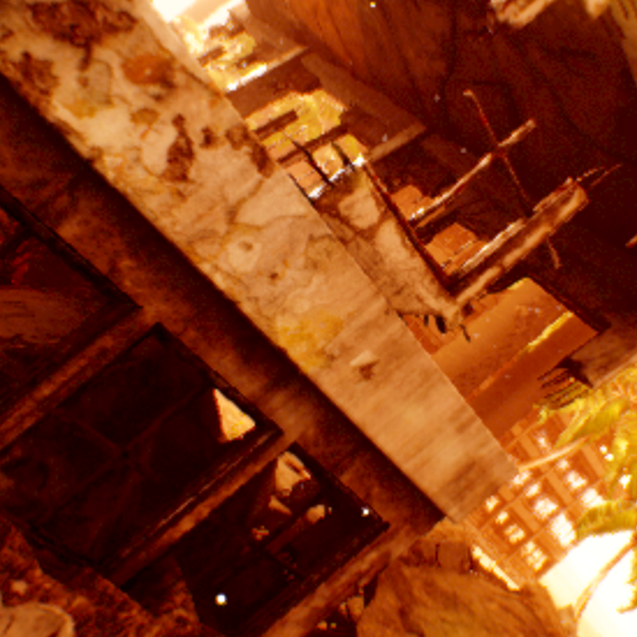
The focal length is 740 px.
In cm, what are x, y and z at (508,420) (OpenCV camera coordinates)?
(684, 355, 2597)

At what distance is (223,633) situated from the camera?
233 inches

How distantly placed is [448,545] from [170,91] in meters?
11.4

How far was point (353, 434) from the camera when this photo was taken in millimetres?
5223

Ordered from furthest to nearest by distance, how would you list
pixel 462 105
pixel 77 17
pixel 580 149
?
pixel 462 105, pixel 580 149, pixel 77 17

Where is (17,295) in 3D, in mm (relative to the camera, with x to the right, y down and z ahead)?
(-2867, -250, 7459)

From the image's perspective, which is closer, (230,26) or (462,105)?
(462,105)

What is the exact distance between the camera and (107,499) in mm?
5582

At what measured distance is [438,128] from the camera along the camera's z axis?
990cm

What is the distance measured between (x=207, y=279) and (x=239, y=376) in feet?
2.64

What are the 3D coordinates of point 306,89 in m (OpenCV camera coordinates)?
(-0.16, -4.25, 13.48)

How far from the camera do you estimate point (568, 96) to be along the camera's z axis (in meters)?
6.43

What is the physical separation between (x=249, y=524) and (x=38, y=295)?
3099 millimetres

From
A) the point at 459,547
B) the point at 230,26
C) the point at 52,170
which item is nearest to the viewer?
the point at 52,170

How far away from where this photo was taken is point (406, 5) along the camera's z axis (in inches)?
337

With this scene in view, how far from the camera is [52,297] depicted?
25.1 feet

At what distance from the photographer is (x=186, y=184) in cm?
371

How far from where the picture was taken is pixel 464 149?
9589 mm

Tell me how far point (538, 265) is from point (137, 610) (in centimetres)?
521

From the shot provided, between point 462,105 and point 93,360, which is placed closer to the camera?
point 93,360

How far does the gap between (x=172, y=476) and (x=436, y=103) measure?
5635 mm

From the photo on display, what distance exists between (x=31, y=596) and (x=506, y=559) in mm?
51917

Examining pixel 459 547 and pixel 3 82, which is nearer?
pixel 3 82
